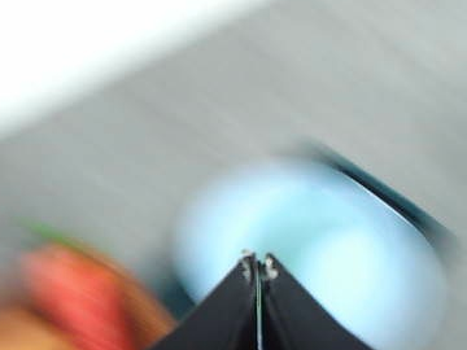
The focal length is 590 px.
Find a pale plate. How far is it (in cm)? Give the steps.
Pixel: (353, 259)
Edge pixels: (186, 210), (445, 288)
Size in pixels = sqrt((445 - 186)^2 + (288 - 210)^2) = 270 px
True size: about 26.2 cm
Distance from the camera = focal length * true size / size in pixels = 590 * 26.2 / 270 = 57.3 cm
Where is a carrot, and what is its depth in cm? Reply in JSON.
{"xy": [78, 296], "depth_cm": 45.4}
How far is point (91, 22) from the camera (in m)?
0.77
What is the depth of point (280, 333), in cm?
9.5
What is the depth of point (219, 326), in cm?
9.6
